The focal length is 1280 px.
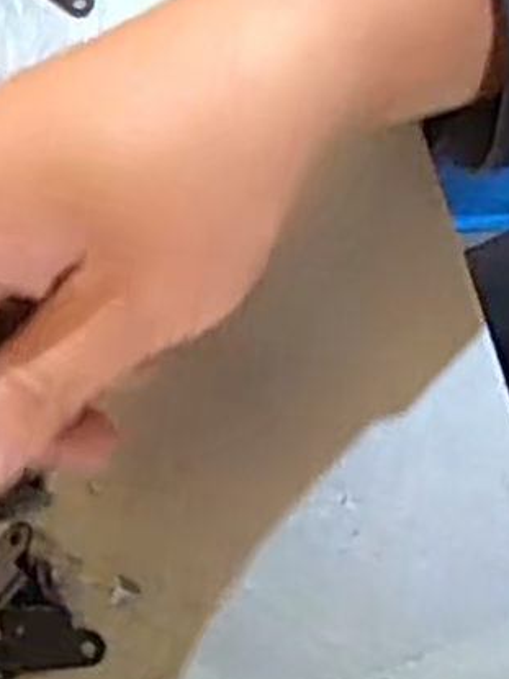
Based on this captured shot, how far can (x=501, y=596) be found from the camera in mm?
328

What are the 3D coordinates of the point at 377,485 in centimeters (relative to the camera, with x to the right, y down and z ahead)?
(3.3, 3.9, 34.1)

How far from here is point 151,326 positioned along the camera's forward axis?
0.886ft

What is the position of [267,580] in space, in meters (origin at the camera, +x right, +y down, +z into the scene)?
(0.003, 0.064, 0.336)

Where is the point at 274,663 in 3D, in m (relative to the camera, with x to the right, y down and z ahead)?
(0.005, 0.085, 0.330)

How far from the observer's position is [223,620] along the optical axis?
1.094ft

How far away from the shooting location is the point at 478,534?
1.091ft

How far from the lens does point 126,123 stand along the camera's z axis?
25.5cm

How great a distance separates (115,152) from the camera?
0.254 meters

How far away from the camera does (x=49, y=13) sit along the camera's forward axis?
1.304ft

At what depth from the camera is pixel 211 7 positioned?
0.278 m

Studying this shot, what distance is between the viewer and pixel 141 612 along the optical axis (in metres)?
0.341
